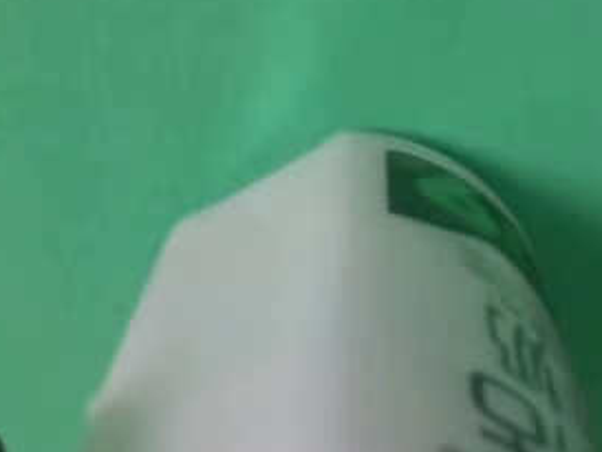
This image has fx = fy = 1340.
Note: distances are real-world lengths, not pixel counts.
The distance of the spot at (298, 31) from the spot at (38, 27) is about 3.9 centimeters.
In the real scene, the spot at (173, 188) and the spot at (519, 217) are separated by 5.3 centimeters, point to point.
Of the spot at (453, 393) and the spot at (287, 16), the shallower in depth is the spot at (453, 393).
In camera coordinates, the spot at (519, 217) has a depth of 20.4 centimeters.
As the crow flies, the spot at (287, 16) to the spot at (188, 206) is 3.4 centimeters.
